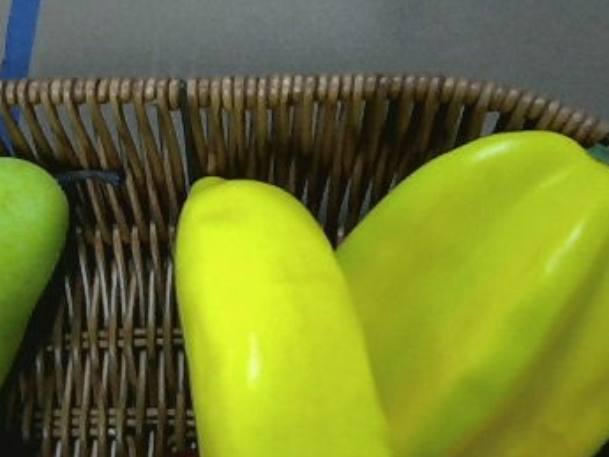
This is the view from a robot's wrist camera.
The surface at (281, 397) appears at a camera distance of 6 inches.
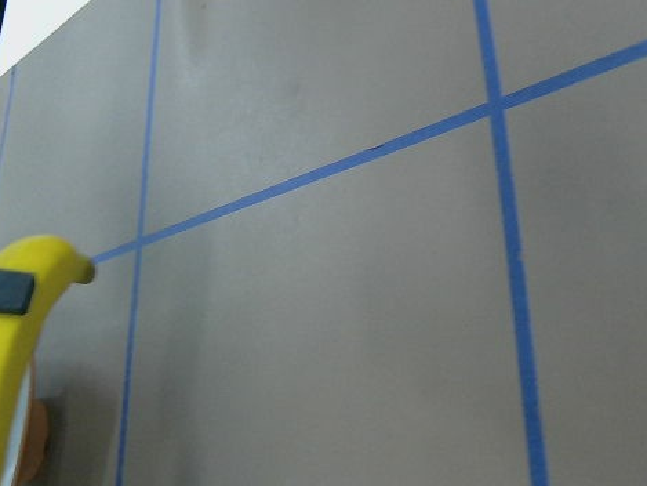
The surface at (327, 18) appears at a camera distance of 21 inches.
